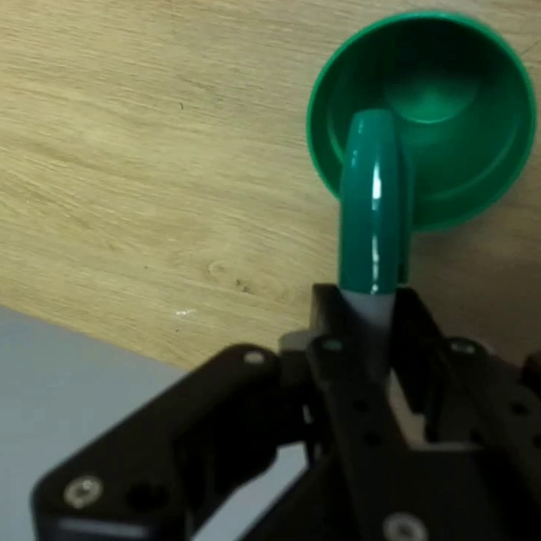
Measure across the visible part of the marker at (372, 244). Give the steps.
Actual span ≈ 1.9 cm
Opposite edges: (340, 244), (407, 245)
Apparent span = sqrt((407 - 340)^2 + (245 - 244)^2) = 67 px
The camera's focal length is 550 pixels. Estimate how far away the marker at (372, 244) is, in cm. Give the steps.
Depth = focal length * actual span / apparent span = 550 * 1.9 / 67 = 15.6 cm
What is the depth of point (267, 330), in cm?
37.6
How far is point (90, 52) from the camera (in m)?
0.324
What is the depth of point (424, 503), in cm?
7.5
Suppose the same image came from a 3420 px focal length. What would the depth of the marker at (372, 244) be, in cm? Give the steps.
Depth = focal length * actual span / apparent span = 3420 * 1.9 / 67 = 97.0 cm
